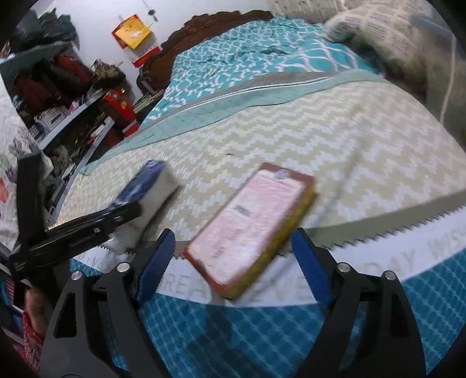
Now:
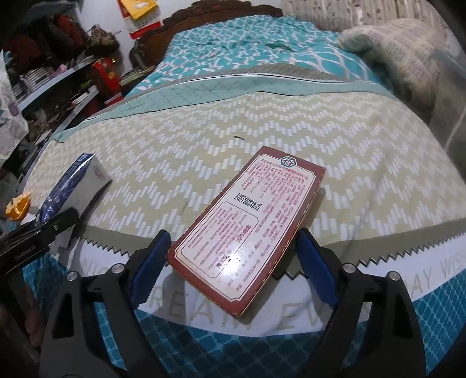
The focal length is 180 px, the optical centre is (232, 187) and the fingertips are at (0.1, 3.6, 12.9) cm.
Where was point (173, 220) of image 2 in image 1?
[181, 226]
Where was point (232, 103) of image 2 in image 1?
[226, 123]
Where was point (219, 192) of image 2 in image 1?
[213, 201]
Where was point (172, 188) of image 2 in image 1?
[180, 203]
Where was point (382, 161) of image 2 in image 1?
[356, 150]
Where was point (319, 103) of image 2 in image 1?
[302, 106]
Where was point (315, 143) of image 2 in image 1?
[293, 147]
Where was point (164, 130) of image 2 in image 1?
[174, 156]
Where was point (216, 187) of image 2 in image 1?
[211, 198]
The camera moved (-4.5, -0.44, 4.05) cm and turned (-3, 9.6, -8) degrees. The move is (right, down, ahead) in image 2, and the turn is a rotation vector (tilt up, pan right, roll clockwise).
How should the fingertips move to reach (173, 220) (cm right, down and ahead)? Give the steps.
In image 1: (181, 226)
Lens distortion: small
Without the rotation = (181, 226) rotated by (3, -9.6, 8) degrees = (142, 208)
Parallax in x = 142 - 173 = -31 px
Pixels from centre = 142 - 232 = -90 px
Depth = (focal length * move right - pixels from centre * move ahead) / parallax = (180 * (-4.5) - (-90) * 4.05) / (-31) = (-810 - (-364.5)) / (-31) = -445.5 / (-31) = 14.4 cm
Right of the camera ≈ -5.0 cm
Down from the camera ≈ 2.8 cm
From the fingertips = (right, down, depth) - fingertips = (-5.0, 2.8, 14.4) - (0.1, 3.6, 12.9) = (-5.1, -0.8, 1.5) cm
Is that point where the fingertips would close? no
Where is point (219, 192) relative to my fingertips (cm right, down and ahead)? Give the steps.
In image 1: (213, 201)
Lens distortion: small
Without the rotation = (213, 201) rotated by (3, -9.6, 8) degrees = (181, 187)
Parallax in x = 181 - 219 = -38 px
Pixels from centre = 181 - 232 = -51 px
Depth = (focal length * move right - pixels from centre * move ahead) / parallax = (180 * (-4.5) - (-51) * 4.05) / (-38) = (-810 - (-206.55)) / (-38) = -603.45 / (-38) = 15.9 cm
Right of the camera = (x - centre x) * depth / focal length = (219 - 232) * 15.9 / 180 = -1.1 cm
Down from the camera = (y - centre y) * depth / focal length = (192 - 187) * 15.9 / 180 = 0.4 cm
From the fingertips = (right, down, depth) - fingertips = (-1.1, 0.4, 15.9) - (0.1, 3.6, 12.9) = (-1.2, -3.2, 3.0) cm
Is that point where the fingertips would close? no
